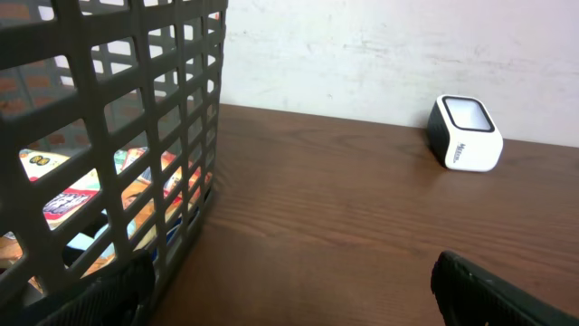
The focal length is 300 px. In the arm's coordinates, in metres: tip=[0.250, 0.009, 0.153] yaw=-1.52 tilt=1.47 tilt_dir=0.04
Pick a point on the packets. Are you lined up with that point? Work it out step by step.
Packets: pixel (73, 196)
Where the gripper would land if lowered straight down: below the image
Gap right in the image ≈ -0.177 m
Gap up in the image ≈ 0.132 m
Image right, in the arm's axes = (cos(yaw), sin(yaw)) = (cos(-1.52), sin(-1.52)) = (0.051, -0.999)
Image up, in the arm's axes = (-sin(yaw), cos(yaw)) = (0.999, 0.051)
Move = gap right × image right + gap up × image up = -0.177 × (0.051, -0.999) + 0.132 × (0.999, 0.051) = (0.123, 0.184) m
Target = tip + move = (0.250, 0.009) + (0.123, 0.184) = (0.373, 0.193) m
Distance to move = √(0.123² + 0.184²) = 0.221 m
Lined up (within 0.02 m)? 0.221 ≥ 0.02, so no
